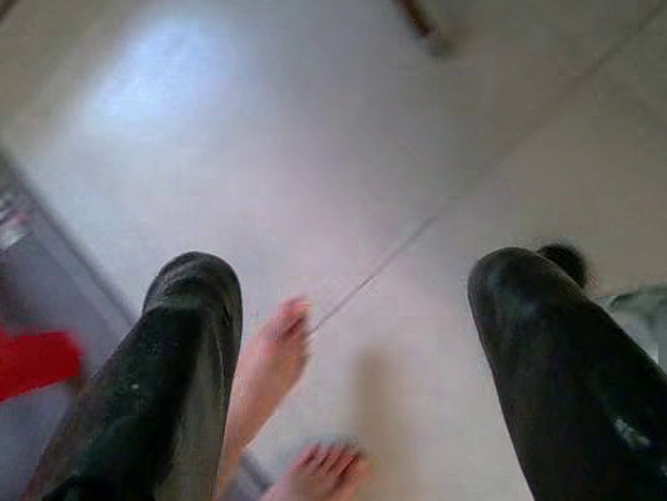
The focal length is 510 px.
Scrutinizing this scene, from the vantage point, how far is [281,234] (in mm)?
655

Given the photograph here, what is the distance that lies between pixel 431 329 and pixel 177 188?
0.38m

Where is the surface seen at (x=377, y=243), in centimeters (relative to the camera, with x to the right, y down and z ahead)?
(5.5, -0.9, 63.9)

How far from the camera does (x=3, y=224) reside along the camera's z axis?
2.472 feet

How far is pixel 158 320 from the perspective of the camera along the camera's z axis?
7.2 centimetres

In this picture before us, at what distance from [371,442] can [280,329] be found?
8.59 inches

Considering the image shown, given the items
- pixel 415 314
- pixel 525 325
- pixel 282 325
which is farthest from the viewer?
pixel 415 314

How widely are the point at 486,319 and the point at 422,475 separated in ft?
1.96

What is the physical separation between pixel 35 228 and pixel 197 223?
0.27 meters

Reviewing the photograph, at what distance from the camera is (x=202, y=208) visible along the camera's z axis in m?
0.67

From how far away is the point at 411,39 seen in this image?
0.62 metres

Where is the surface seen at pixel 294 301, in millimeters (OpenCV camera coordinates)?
(-44, 57, 558)

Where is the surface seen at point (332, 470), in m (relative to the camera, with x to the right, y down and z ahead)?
(-0.001, 0.254, 0.580)

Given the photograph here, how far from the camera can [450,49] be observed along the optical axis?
24.36 inches

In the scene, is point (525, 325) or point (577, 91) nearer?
point (525, 325)

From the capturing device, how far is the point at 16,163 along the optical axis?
0.75 meters

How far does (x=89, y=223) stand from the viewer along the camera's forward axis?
70.6 centimetres

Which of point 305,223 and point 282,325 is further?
point 305,223

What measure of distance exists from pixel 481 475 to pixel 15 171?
78.4 cm

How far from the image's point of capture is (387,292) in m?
0.64

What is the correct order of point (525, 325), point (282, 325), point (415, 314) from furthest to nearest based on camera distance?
point (415, 314) → point (282, 325) → point (525, 325)

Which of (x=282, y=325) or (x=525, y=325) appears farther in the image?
(x=282, y=325)

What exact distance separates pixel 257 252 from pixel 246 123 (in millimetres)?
172
